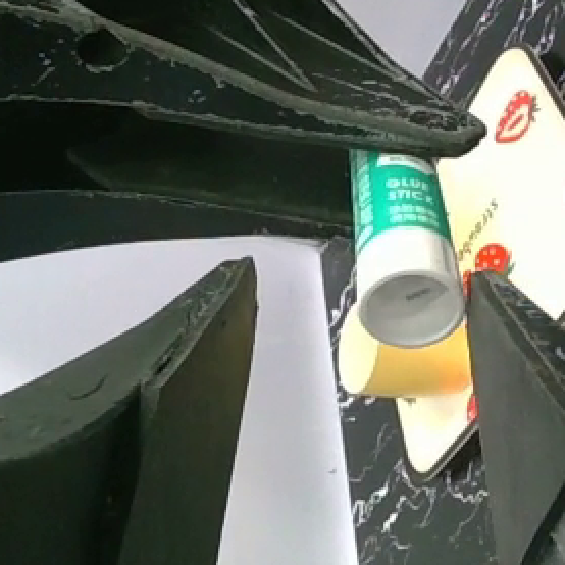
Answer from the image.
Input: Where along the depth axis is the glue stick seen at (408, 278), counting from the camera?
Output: Maybe 0.140 meters.
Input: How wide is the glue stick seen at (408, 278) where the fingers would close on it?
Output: The glue stick seen at (408, 278): about 0.017 meters.
